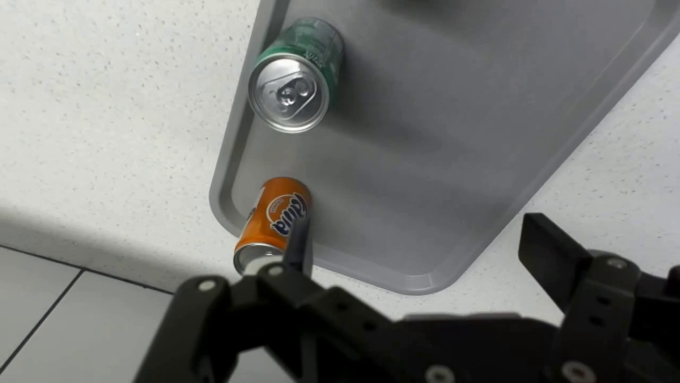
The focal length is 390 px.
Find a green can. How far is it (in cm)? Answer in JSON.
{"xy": [296, 71], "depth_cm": 24.3}
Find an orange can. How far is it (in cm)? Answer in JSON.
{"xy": [282, 205], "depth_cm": 37.3}
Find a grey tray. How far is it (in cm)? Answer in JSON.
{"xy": [485, 80], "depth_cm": 34.3}
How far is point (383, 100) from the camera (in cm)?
36.0
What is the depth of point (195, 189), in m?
0.438
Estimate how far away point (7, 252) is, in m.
0.508
